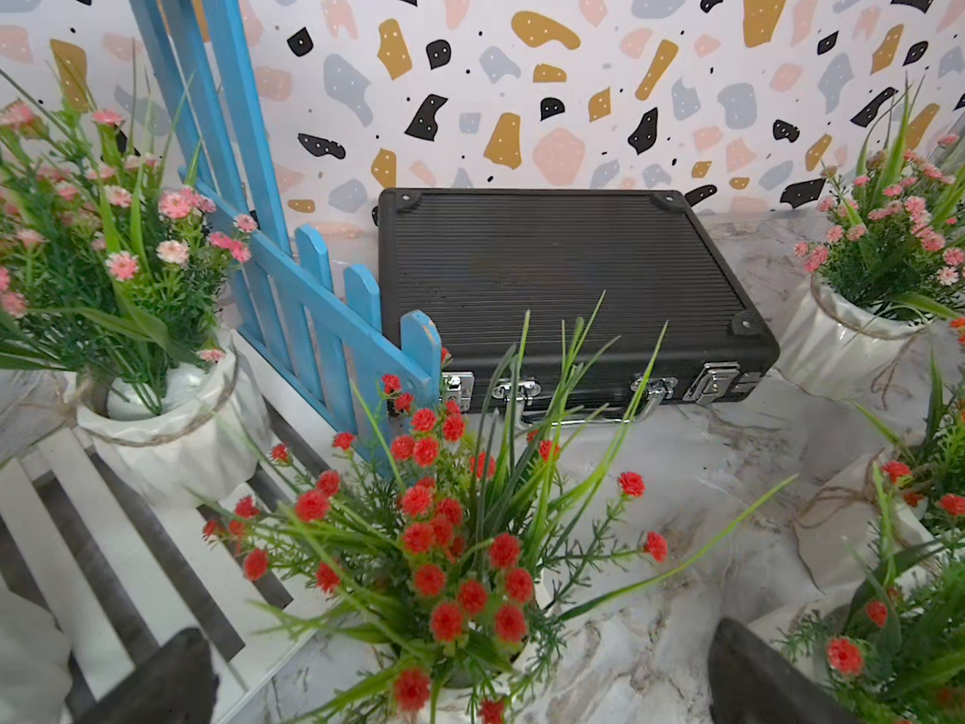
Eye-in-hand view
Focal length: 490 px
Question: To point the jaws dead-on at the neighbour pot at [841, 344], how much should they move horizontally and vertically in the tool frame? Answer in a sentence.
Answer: Shift 28.7 cm to the right and 6.4 cm down.

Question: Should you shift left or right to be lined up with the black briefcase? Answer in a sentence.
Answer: Pretty sure it's right.

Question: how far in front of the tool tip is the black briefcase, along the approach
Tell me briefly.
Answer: Approximately 32.6 cm.

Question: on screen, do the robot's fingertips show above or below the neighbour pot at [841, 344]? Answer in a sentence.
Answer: The robot's fingertips appear below the neighbour pot at [841, 344] in the 2D image.

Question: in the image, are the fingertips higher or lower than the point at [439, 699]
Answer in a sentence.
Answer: In the image, the fingertips appear higher than the point at [439, 699].

